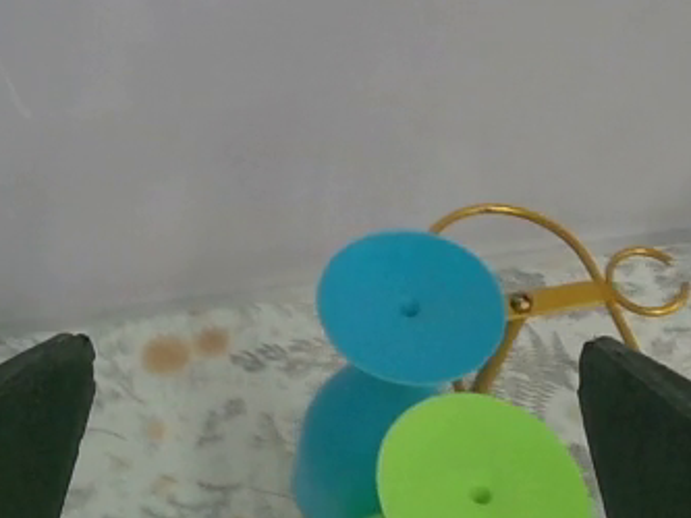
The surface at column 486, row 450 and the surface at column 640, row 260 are 0.542m apart.
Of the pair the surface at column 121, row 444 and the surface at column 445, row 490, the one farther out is the surface at column 121, row 444.
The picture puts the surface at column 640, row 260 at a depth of 0.768m.
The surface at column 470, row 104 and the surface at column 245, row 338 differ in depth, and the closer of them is the surface at column 470, row 104.
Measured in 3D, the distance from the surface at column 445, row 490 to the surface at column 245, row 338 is 0.444m.
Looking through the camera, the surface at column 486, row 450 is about 0.284m away.
